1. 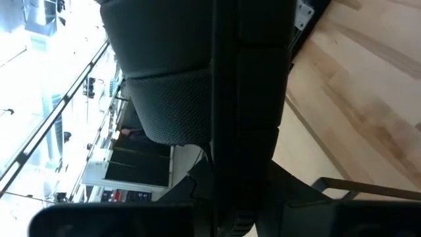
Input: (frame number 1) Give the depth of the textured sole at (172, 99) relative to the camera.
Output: It's 6.9 centimetres away.
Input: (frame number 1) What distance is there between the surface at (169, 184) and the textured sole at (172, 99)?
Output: It comes to 569.3 centimetres.
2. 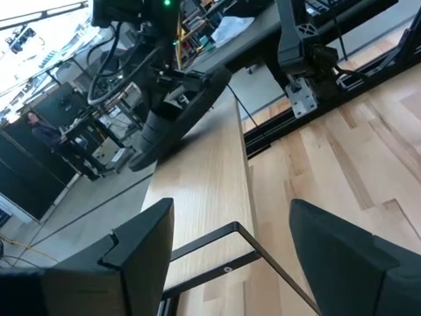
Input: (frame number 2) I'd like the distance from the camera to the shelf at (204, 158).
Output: Looks like 45.4 centimetres.
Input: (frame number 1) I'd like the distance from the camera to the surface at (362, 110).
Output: The surface at (362, 110) sits about 34.8 centimetres away.
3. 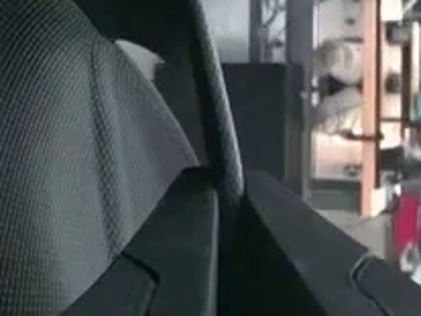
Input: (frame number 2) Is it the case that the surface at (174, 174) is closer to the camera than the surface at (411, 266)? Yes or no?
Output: No
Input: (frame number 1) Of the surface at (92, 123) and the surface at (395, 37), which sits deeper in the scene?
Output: The surface at (92, 123) is the more distant one.
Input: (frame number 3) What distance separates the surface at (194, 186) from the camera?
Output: I'd say 9.9 centimetres.
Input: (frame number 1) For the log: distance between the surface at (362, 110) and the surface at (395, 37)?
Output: roughly 11.8 centimetres
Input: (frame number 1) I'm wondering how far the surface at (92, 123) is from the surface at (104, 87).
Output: Looks like 84.8 centimetres.
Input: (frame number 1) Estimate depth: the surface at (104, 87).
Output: About 474.7 centimetres.
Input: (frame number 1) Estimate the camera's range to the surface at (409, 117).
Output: I'd estimate 28.5 centimetres.
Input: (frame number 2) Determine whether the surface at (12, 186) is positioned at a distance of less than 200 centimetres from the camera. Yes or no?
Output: No
